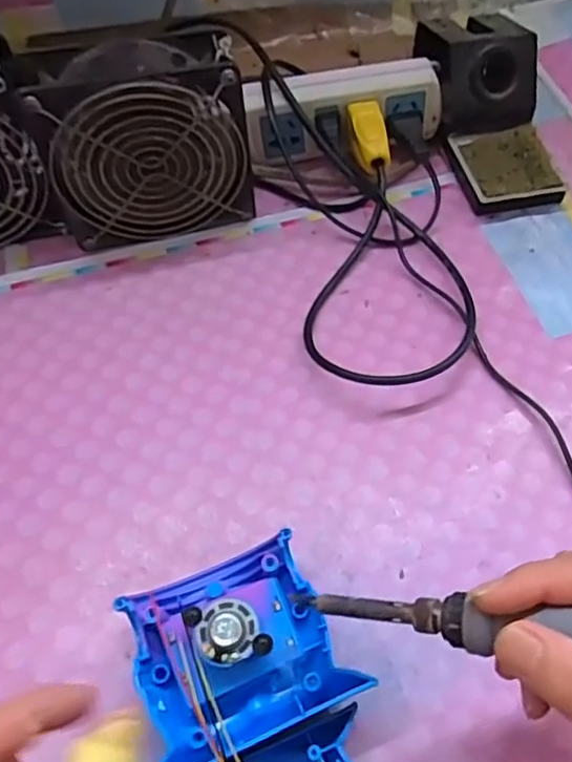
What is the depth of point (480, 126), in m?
0.460
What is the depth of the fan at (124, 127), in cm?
41.8
